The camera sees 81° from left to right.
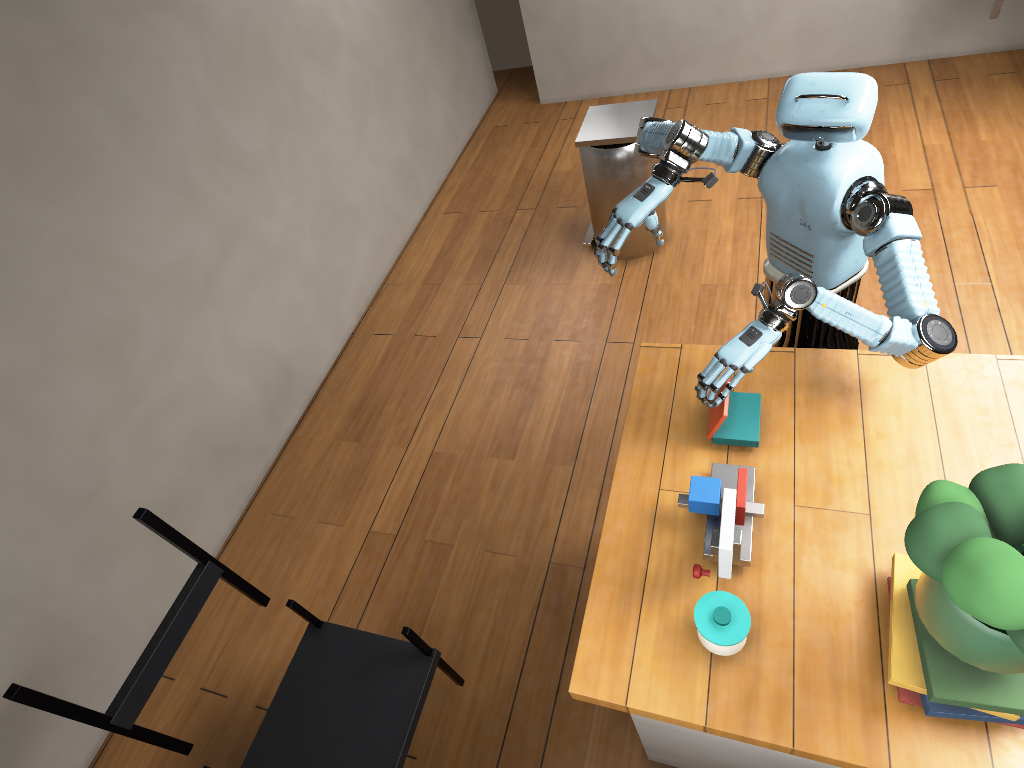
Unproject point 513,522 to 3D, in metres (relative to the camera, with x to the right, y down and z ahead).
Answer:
(0.006, 0.580, 2.531)

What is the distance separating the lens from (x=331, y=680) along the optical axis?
172.4 cm

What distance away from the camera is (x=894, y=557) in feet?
3.621

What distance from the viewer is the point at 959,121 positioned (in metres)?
3.537

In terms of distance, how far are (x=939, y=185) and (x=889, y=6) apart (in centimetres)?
152.5

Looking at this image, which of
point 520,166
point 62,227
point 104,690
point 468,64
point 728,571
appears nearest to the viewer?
point 728,571

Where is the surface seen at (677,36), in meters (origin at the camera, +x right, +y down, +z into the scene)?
(1.195, -2.509, 4.361)

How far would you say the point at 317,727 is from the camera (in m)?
1.648

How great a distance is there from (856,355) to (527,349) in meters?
1.867

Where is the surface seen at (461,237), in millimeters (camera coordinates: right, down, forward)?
(-337, -978, 4030)

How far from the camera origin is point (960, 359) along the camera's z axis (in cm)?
140.5

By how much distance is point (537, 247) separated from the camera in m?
3.748

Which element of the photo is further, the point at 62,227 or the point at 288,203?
the point at 288,203

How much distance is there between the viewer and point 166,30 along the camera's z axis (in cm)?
241.4

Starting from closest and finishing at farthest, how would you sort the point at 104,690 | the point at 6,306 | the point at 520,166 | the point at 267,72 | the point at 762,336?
the point at 762,336 < the point at 6,306 < the point at 104,690 < the point at 267,72 < the point at 520,166

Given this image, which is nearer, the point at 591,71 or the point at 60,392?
the point at 60,392

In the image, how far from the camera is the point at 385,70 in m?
3.813

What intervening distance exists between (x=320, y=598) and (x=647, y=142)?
7.058ft

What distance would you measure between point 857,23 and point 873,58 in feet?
0.904

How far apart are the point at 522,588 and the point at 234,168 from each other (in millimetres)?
2250

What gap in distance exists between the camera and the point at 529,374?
120.53 inches

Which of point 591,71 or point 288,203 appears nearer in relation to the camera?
point 288,203

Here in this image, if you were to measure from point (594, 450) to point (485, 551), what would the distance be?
0.644m
